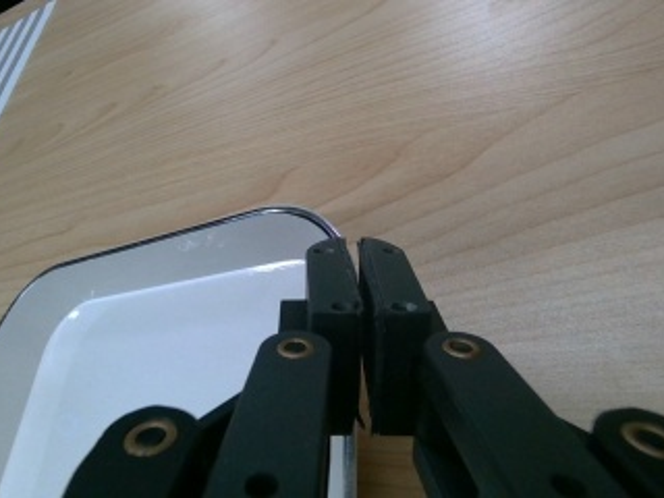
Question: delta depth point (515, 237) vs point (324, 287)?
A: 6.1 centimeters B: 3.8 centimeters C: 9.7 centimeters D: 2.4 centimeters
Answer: A

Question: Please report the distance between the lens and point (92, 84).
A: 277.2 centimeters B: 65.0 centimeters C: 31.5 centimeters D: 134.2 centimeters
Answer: C

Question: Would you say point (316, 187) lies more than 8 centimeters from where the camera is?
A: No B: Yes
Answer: B

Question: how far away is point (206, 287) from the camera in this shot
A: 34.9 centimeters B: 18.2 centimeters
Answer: B

